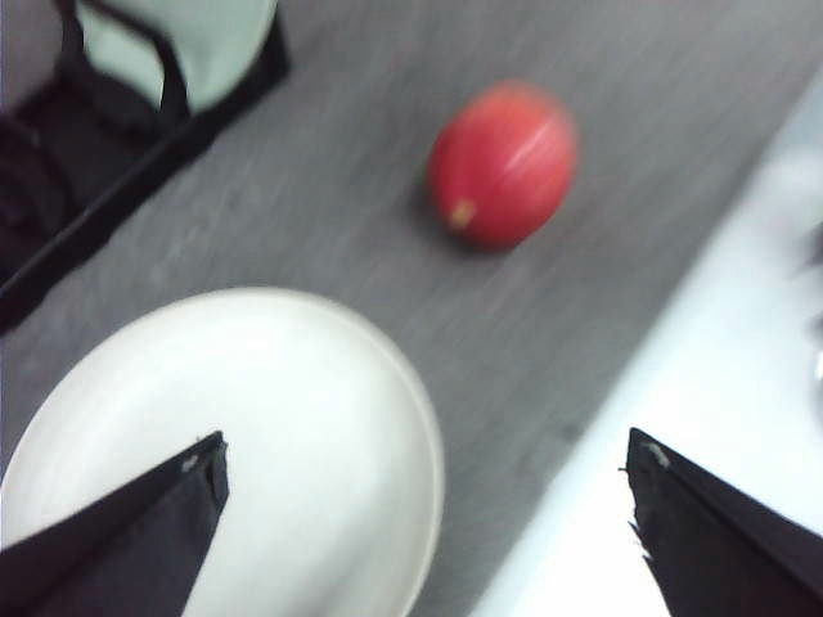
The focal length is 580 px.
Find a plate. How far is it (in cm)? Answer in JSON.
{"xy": [318, 405], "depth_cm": 30.7}
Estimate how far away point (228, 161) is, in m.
0.387
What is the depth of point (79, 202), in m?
0.342
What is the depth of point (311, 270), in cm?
35.0
